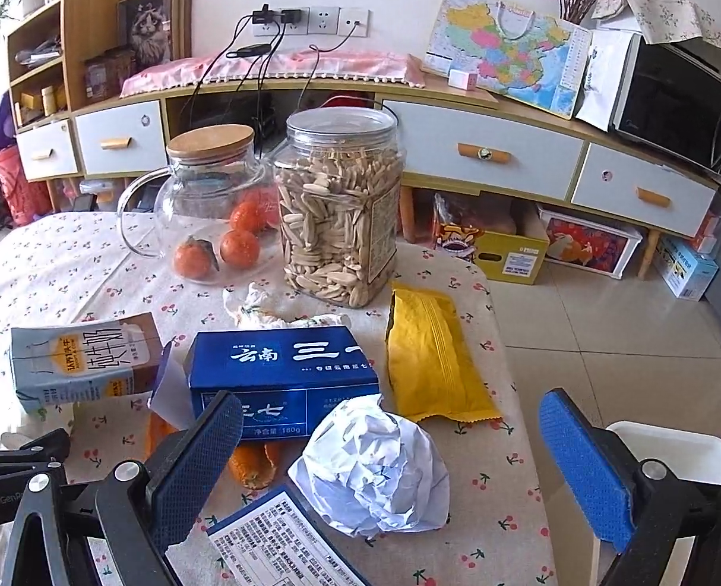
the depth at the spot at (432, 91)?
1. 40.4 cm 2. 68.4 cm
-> 2
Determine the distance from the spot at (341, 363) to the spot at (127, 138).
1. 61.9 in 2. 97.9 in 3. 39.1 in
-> 3
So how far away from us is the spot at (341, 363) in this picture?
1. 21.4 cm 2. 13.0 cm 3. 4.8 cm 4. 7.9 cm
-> 1
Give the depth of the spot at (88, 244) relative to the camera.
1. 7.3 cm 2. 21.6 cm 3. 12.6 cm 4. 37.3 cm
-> 4
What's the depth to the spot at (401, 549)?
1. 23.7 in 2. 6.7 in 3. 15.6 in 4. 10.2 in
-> 2
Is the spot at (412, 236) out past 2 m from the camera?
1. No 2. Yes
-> 1
